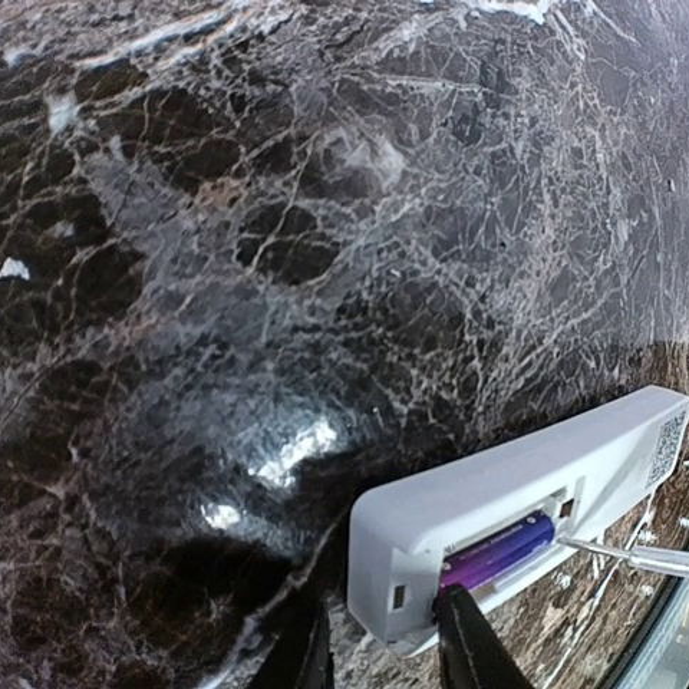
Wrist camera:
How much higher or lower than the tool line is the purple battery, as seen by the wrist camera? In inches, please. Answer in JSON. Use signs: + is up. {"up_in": 0.1}
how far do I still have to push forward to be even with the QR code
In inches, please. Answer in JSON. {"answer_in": 2.6}
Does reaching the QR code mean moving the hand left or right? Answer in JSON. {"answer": "right"}
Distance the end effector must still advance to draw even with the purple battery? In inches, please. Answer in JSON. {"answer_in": 0.3}
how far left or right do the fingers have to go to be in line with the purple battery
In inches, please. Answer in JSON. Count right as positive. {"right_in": 0.7}
